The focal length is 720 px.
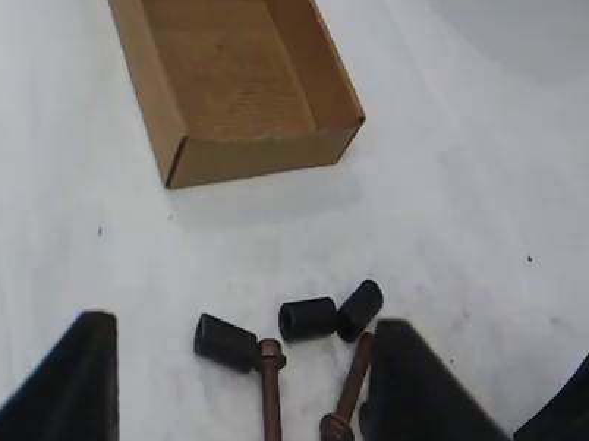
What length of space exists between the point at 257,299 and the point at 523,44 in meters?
0.366

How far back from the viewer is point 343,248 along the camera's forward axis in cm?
40.3

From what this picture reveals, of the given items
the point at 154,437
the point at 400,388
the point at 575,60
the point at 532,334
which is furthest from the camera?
the point at 575,60

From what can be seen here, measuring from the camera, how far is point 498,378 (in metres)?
0.399

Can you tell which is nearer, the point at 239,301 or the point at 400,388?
the point at 400,388

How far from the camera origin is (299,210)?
1.326ft

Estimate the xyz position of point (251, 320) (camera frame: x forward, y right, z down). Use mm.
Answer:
(355, -21, 48)

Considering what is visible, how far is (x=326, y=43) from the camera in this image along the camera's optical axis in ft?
1.413

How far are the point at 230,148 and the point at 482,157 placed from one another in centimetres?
20.7

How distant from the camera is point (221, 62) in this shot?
43.8 cm

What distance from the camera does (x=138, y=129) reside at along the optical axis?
38.6 cm

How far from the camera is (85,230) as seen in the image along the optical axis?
1.124 feet

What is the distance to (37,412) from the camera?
0.277 feet

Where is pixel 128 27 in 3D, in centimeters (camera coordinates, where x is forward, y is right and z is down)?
(39.8, -9.4, -11.0)

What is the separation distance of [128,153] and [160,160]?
0.019m

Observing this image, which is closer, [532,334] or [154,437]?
[154,437]

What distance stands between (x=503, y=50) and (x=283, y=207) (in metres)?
0.282

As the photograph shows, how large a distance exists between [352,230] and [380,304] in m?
0.049

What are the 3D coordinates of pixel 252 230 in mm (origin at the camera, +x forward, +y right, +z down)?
(383, -22, 5)

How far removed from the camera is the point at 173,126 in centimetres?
35.1

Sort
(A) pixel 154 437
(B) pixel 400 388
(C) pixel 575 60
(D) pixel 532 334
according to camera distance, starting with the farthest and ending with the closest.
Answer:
(C) pixel 575 60
(D) pixel 532 334
(A) pixel 154 437
(B) pixel 400 388

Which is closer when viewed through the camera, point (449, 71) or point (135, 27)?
point (135, 27)

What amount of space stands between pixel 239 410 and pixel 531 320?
0.192m
